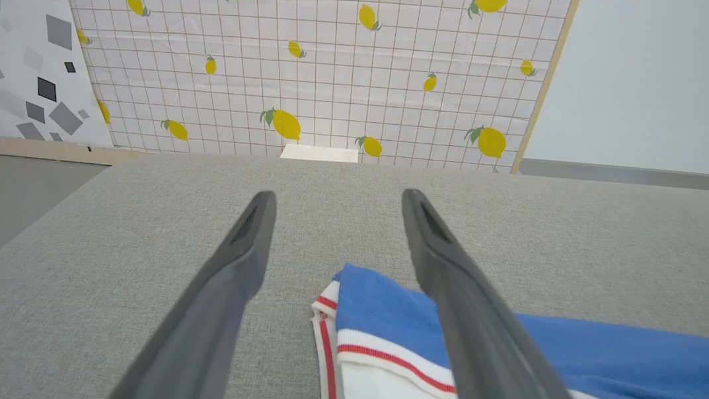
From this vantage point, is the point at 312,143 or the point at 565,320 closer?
the point at 565,320

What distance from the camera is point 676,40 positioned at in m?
0.949

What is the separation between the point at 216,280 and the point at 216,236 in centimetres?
24.3

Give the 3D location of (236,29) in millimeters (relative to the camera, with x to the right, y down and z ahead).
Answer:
(-303, -440, 781)

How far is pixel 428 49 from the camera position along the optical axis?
0.813 m

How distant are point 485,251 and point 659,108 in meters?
1.208

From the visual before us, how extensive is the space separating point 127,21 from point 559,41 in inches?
43.90

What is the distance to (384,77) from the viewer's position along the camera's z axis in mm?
855

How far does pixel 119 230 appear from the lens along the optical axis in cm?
29.7

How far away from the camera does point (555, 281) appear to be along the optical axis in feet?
0.927

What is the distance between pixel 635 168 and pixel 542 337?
4.366 ft

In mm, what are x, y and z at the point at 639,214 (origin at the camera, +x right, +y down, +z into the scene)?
(328, 17, 390)

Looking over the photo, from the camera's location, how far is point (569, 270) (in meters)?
0.295

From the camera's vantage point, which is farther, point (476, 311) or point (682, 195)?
point (682, 195)

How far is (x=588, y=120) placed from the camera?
3.596ft

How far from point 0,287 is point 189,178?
0.199m

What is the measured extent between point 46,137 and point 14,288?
111.2 centimetres

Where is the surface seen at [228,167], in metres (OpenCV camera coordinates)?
(-0.166, -0.043, 0.413)

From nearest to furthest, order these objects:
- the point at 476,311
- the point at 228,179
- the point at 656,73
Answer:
1. the point at 476,311
2. the point at 228,179
3. the point at 656,73

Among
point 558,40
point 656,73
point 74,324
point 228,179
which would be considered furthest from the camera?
point 656,73

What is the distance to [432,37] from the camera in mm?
797

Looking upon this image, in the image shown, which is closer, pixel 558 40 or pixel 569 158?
pixel 558 40

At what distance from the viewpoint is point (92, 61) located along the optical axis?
32.55 inches
